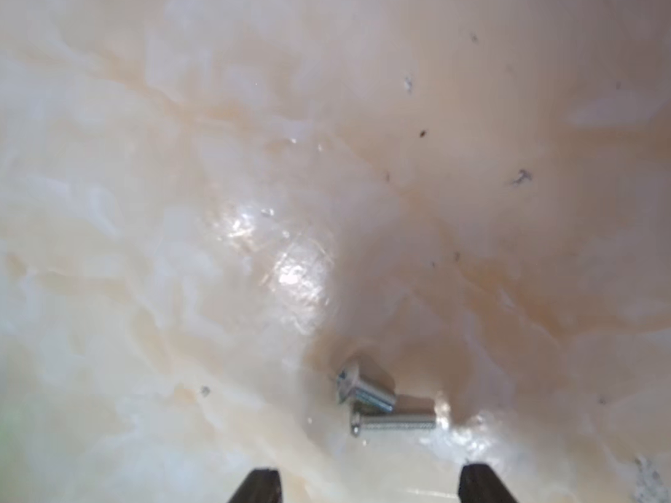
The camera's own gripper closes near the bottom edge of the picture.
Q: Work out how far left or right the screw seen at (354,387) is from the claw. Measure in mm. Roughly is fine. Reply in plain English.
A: That's 3 millimetres to the left.
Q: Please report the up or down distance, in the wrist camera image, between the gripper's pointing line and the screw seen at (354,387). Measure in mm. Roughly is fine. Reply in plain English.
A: Estimate: 12 millimetres up.
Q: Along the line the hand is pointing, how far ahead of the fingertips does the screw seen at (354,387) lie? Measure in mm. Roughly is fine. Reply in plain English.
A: That'd be 22 millimetres.
